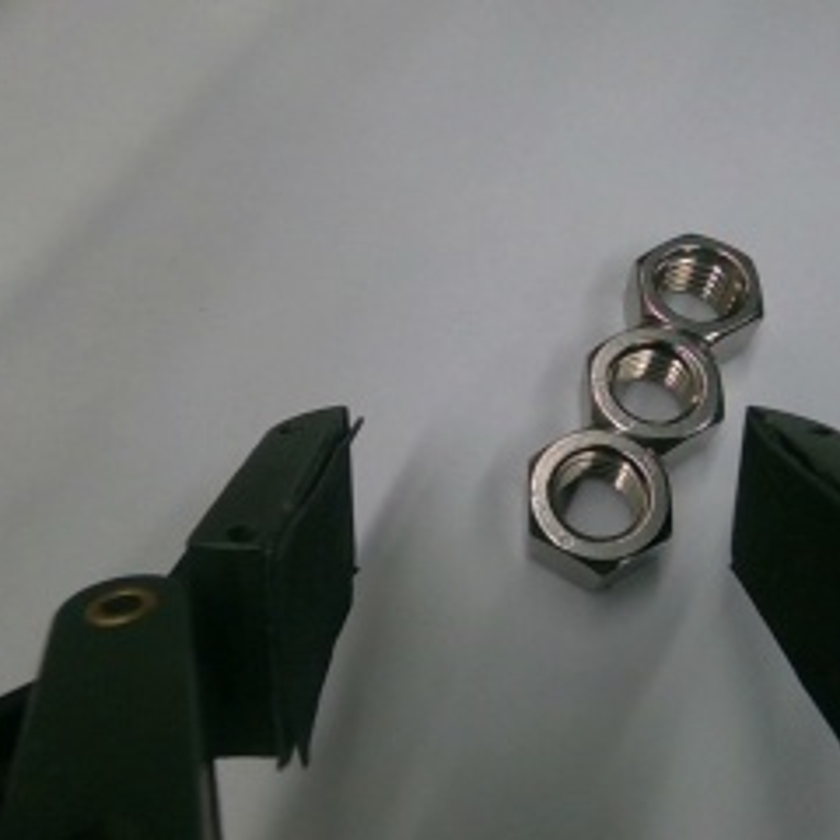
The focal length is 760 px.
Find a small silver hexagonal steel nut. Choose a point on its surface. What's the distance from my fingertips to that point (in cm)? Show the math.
Where the fingertips would meet: pixel (536, 463), depth ≈ 11.2 cm
Small silver hexagonal steel nut: pixel (593, 456), depth ≈ 11.8 cm
Ahead = object depth − fingertip depth = 11.8 − 11.2 = 0.6 cm
Right of the fingertips ≈ 0.9 cm
Down from the fingertips ≈ -0.1 cm
Straight-line distance = √(ahead² + right² + down²) = √(0.6² + 0.9² + (-0.1)²) = 1.1 cm
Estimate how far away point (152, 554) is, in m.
0.120
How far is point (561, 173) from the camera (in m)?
0.152
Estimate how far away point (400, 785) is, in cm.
10.4
